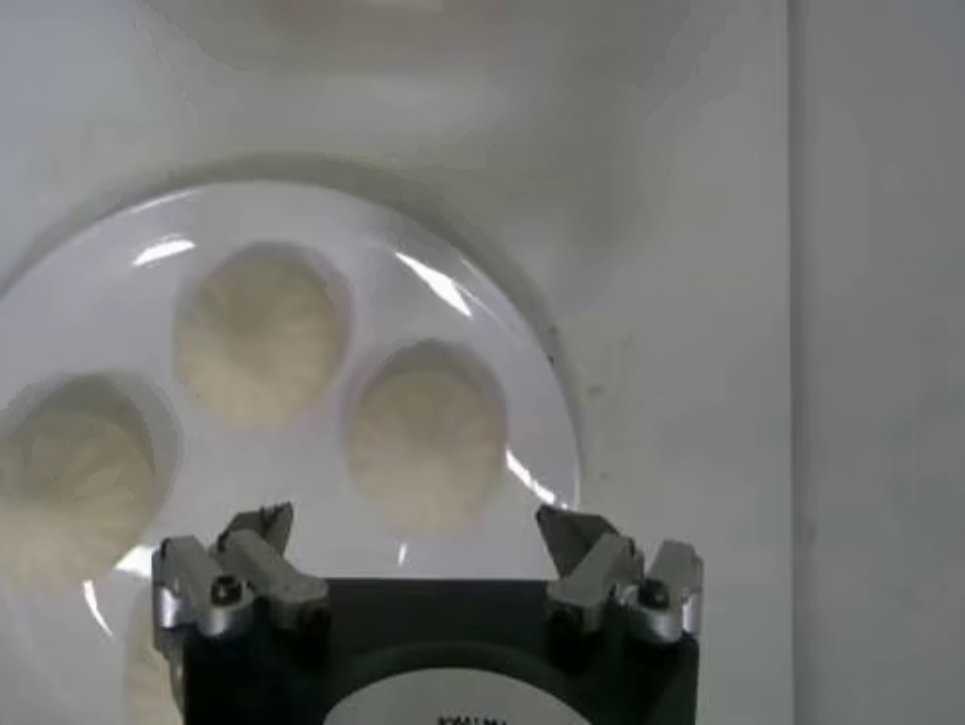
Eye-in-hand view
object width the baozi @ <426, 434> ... 9 cm
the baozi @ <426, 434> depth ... 34 cm
